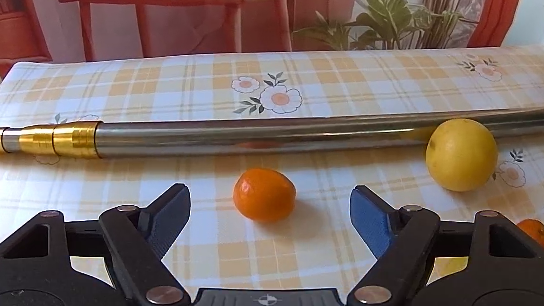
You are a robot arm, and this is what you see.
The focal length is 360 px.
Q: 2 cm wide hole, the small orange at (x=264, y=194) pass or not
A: No
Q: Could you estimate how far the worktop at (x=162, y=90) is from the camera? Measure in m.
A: 0.332 m
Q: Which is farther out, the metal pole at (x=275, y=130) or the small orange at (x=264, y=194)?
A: The metal pole
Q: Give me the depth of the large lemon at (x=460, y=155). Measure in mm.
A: 222 mm
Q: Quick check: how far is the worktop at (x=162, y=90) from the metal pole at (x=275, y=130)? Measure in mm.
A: 134 mm
